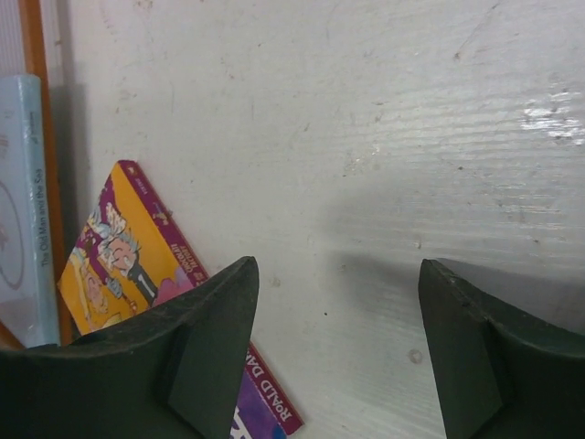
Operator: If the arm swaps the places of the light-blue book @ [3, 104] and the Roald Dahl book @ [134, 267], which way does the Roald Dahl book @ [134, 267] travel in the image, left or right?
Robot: left
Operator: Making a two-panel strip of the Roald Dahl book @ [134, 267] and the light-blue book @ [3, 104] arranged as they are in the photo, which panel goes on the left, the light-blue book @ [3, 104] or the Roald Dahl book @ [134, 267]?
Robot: the light-blue book
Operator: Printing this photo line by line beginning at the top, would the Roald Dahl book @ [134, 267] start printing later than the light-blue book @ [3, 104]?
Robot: yes
